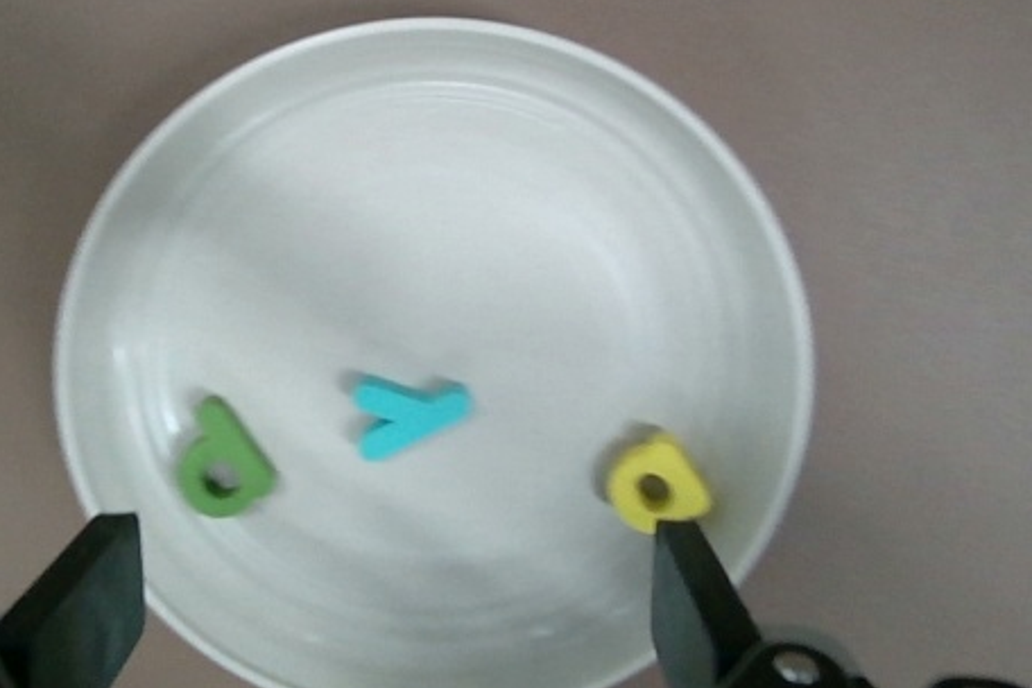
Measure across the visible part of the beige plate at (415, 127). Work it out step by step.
Real size ~ 20.0 cm
Edge pixels: (156, 614), (705, 127)
Apparent size = sqrt((705 - 156)**2 + (614 - 127)**2) = 734 px
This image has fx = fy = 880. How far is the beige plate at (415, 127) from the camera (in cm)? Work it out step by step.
Distance = focal length * real size / apparent size = 880 * 20.0 / 734 = 24.0 cm
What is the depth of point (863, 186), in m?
0.247
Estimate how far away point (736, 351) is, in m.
0.240
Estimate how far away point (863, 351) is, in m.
0.256
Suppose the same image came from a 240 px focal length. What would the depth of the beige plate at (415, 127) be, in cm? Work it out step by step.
Distance = focal length * real size / apparent size = 240 * 20.0 / 734 = 6.5 cm
